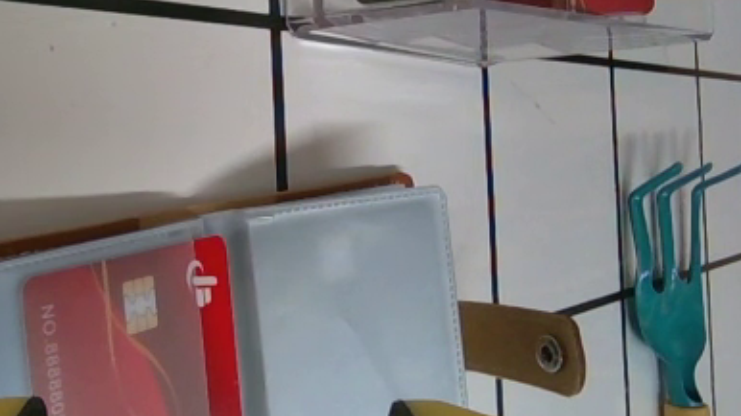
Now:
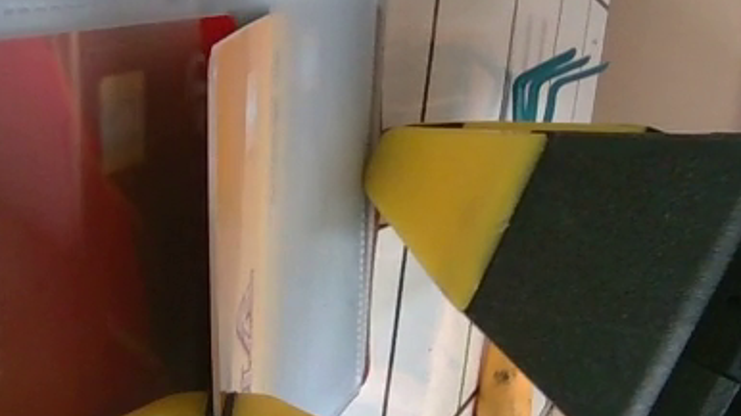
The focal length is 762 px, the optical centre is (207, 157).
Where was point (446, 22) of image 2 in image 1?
[506, 171]
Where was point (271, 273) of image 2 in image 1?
[302, 398]
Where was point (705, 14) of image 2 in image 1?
out of view
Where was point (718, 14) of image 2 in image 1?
out of view
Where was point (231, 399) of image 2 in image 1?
on the gripper
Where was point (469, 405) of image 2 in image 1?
out of view
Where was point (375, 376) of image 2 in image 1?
out of view
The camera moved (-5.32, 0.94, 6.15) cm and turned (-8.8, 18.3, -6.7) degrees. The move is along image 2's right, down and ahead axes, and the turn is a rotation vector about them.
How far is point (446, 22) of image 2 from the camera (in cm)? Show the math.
Match in image 1: (506, 171)
Lens distortion: small
Without the rotation = (506, 171) rotated by (8.8, -18.3, 6.7) degrees = (253, 75)
Disparity in x = 253 - 446 = -193 px
Pixels from centre = 253 - 207 = 46 px
Depth = (focal length * move right - pixels from centre * move ahead) / disparity = (762 * (-5.32) - 46 * 6.15) / (-193) = (-4053.84 - 282.9) / (-193) = -4336.74 / (-193) = 22.5 cm
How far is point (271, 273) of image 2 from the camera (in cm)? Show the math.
Match in image 1: (302, 398)
Lens distortion: small
Without the rotation = (302, 398) rotated by (8.8, -18.3, 6.7) degrees = (36, 271)
Disparity in x = 36 - 271 = -235 px
Pixels from centre = 36 - 207 = -171 px
Depth = (focal length * move right - pixels from centre * move ahead) / disparity = (762 * (-5.32) - (-171) * 6.15) / (-235) = (-4053.84 - (-1051.65)) / (-235) = -3002.19 / (-235) = 12.8 cm
